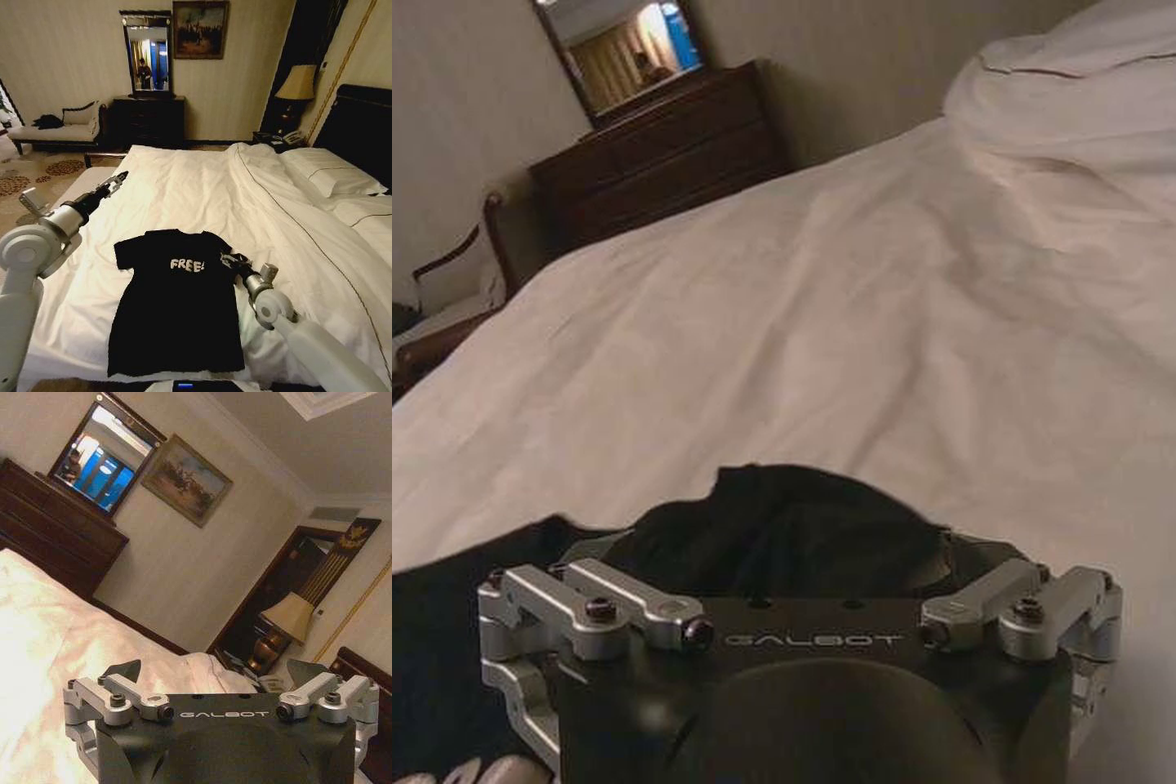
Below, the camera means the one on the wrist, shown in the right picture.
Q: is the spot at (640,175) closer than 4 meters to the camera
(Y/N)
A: Y
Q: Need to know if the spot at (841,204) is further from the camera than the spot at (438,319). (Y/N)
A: N
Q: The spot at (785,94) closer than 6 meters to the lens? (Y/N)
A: Y
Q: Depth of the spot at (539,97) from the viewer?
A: The depth is 3.09 meters.
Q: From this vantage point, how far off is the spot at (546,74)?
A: Roughly 3.04 meters.
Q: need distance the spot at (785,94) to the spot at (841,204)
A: The distance is about 2.45 meters.
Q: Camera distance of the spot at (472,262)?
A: The depth is 3.44 meters.
